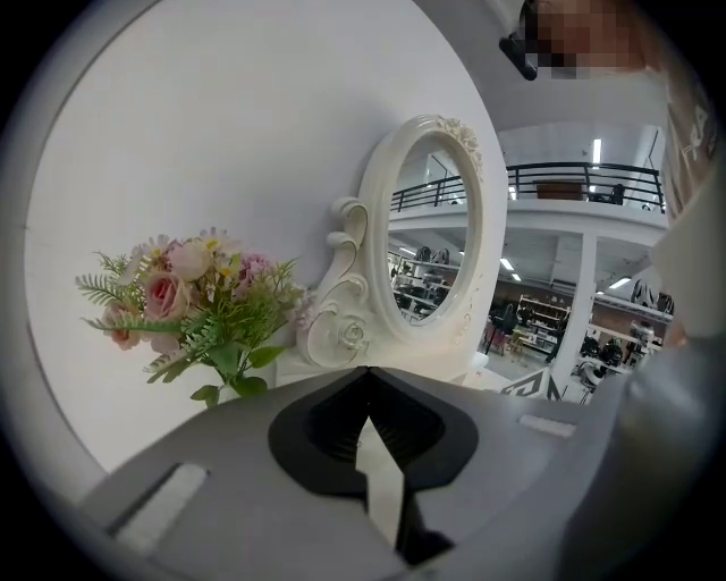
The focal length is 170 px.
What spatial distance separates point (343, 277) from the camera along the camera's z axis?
0.291 meters

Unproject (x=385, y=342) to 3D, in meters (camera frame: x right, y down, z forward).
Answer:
(0.050, 0.126, 0.390)

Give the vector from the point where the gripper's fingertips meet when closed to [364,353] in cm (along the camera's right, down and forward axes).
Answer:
(-0.6, 8.9, 25.3)

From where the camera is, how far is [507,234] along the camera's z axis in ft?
8.676

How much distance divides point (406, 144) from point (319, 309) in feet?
1.220

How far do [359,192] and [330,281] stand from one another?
189 mm

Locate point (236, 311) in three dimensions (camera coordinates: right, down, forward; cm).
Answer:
(-11.6, 2.1, 13.5)

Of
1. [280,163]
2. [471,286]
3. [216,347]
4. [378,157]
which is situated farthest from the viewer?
[471,286]

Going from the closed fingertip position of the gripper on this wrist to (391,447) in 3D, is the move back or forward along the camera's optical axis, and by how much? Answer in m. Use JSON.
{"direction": "back", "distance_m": 0.037}

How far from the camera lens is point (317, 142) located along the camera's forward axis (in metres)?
0.248

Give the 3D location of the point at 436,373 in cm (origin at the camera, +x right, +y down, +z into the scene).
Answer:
(19.7, 23.3, 42.1)

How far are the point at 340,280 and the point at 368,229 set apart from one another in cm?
10.0

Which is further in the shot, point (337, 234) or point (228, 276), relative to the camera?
point (337, 234)

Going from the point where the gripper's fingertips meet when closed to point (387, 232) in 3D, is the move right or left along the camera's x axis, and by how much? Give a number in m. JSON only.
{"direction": "right", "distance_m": 0.035}

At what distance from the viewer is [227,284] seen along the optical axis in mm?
127

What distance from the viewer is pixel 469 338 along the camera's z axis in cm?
66.6

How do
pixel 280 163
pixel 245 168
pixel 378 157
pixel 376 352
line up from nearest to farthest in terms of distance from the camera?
pixel 245 168
pixel 280 163
pixel 378 157
pixel 376 352

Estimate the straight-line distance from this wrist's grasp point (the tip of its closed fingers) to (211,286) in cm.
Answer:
14.5

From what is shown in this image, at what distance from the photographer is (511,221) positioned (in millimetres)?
2250

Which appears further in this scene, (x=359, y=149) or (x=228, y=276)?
(x=359, y=149)

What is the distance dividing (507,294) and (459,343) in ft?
18.747

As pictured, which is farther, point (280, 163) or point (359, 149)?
point (359, 149)

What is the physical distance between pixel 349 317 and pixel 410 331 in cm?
18.7

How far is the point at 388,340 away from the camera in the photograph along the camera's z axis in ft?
1.298

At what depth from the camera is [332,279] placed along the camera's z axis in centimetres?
28.9

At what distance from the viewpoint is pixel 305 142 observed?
0.238 m

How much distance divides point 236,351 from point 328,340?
186 millimetres
